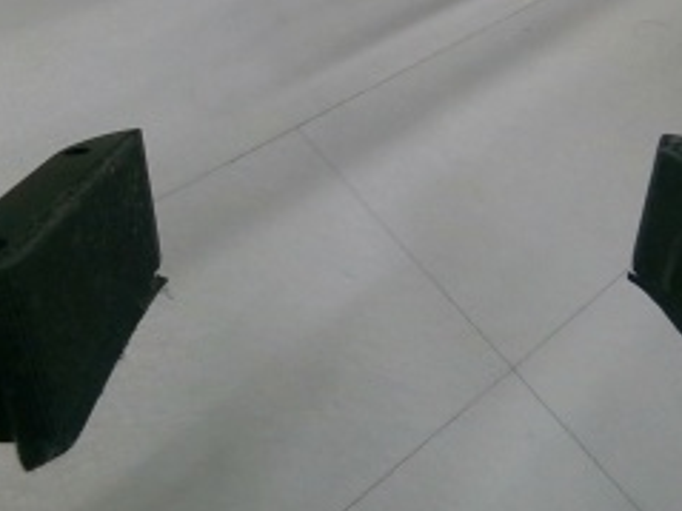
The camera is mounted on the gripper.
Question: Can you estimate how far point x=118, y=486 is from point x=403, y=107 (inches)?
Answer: Around 5.1 in, point to point.

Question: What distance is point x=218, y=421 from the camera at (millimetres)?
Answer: 143 mm.

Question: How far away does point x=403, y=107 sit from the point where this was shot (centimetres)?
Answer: 19.3 cm.

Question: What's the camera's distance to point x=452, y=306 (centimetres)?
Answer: I'd estimate 16.1 cm.

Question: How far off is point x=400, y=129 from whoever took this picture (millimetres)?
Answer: 188 mm, roughly.

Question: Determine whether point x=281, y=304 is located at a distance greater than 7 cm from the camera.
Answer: Yes

